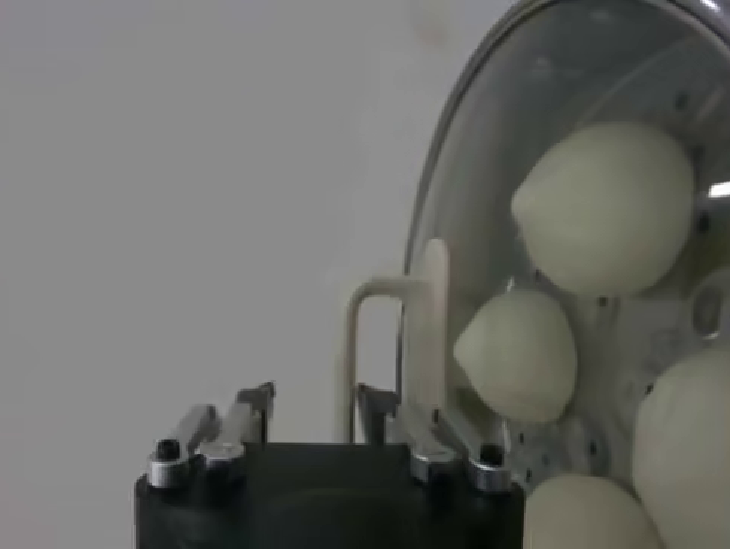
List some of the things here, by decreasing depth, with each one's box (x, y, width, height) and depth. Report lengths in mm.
1. white steamed bun: [453, 289, 124, 133], 244 mm
2. white steamed bun: [511, 122, 183, 175], 181 mm

